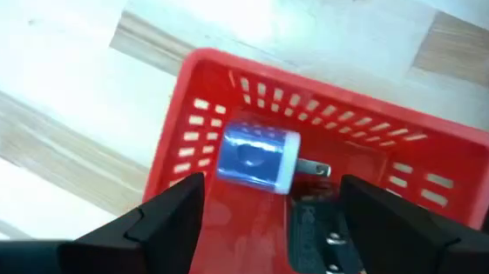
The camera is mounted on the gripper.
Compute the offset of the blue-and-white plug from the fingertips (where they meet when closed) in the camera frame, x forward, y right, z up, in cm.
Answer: 0.7, -0.5, 0.9
